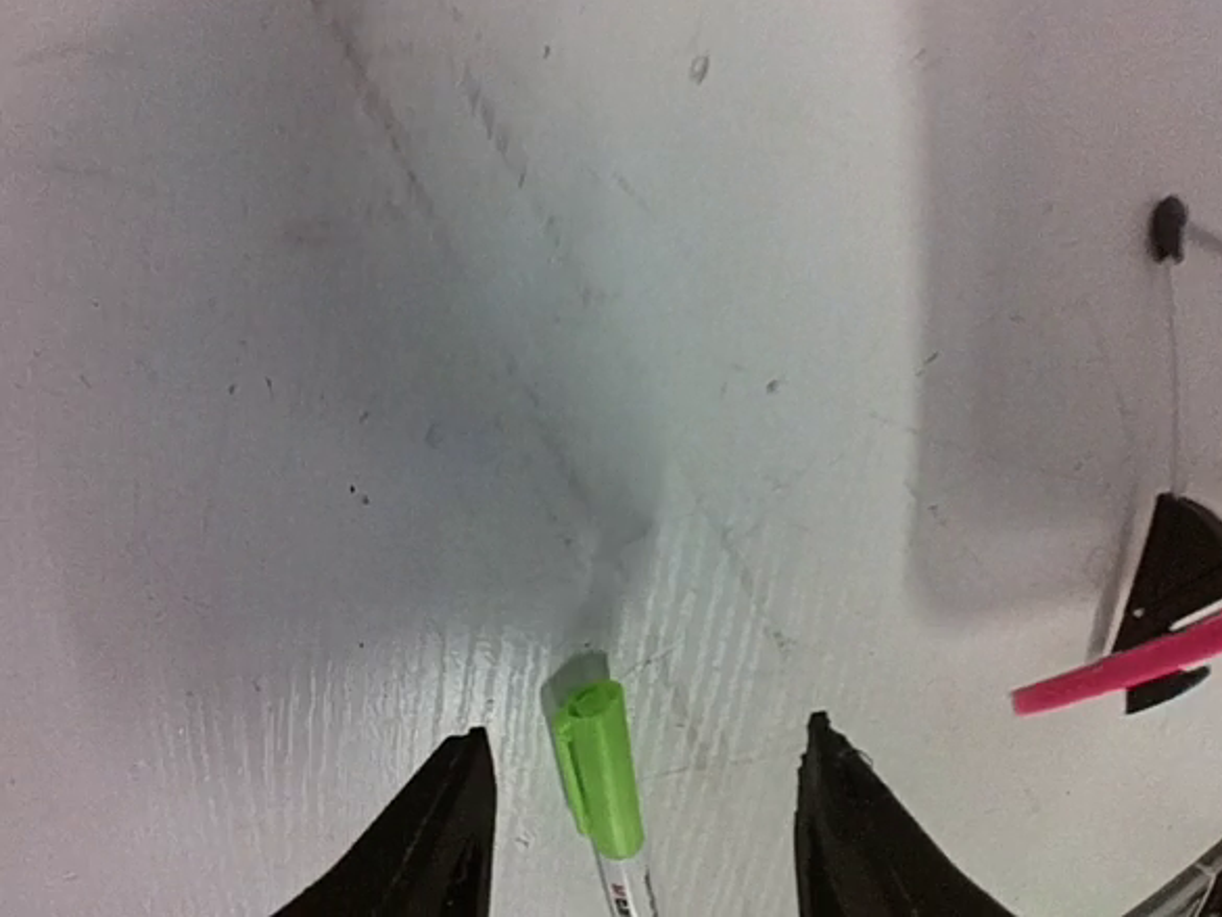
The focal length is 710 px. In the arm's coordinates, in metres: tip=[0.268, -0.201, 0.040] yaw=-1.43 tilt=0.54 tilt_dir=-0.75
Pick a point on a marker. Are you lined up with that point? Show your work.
Marker: at (592, 738)
Going straight down, the gripper lands at: (552, 636)
Offset right in the picture ≈ 0.003 m
Offset up in the picture ≈ -0.019 m
Picture right, in the arm's axes = (cos(yaw), sin(yaw)) = (cos(-1.43), sin(-1.43)) = (0.140, -0.990)
Picture up, in the arm's axes = (-sin(yaw), cos(yaw)) = (0.990, 0.140)
Move = offset right * picture right + offset up * picture up = 0.003 * (0.140, -0.990) + (-0.019) * (0.990, 0.140) = (-0.018, -0.006) m
Target = tip + move = (0.268, -0.201) + (-0.018, -0.006) = (0.250, -0.207) m
Distance to move = sqrt((-0.018)^2 + (-0.006)^2) = 0.019 m
Lined up (within 0.02 m)? 0.019 < 0.02, so yes
